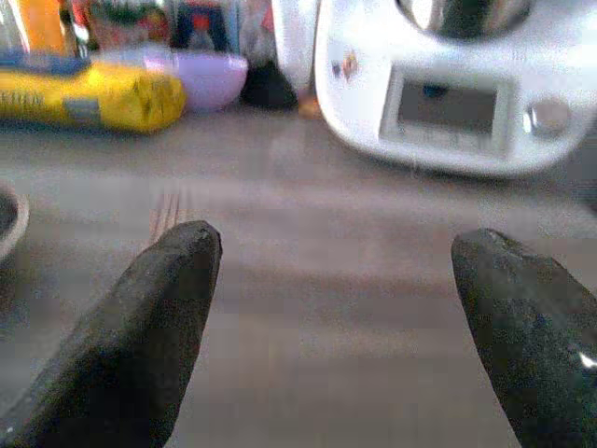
<question>Is the surface at 453,102 further away from the camera than the surface at 349,272?
1: Yes
2: No</question>
<answer>1</answer>
<question>please estimate depth for the surface at 266,334
1: 3.3 inches
2: 15.9 inches
3: 7.3 inches
4: 34.7 inches</question>
<answer>3</answer>
<question>camera to the surface at 282,75 distance pls
1: 12.7 inches
2: 37.9 inches
3: 22.0 inches</question>
<answer>3</answer>
